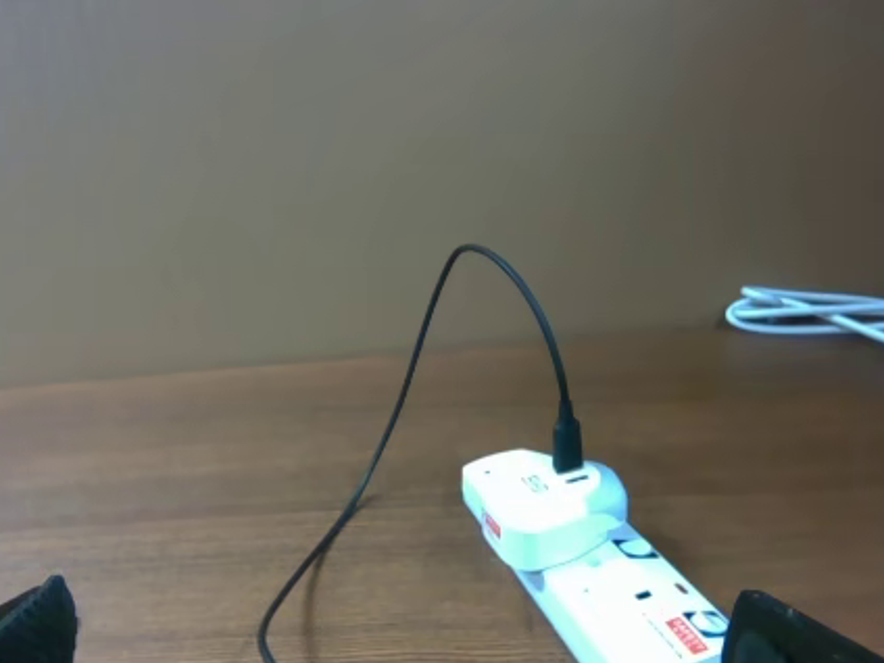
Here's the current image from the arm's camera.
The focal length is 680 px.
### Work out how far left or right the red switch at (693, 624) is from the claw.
Right by 125 millimeters

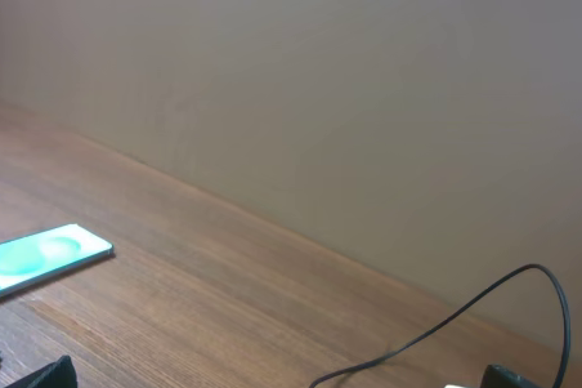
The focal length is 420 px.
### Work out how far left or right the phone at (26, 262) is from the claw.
Left by 241 millimeters

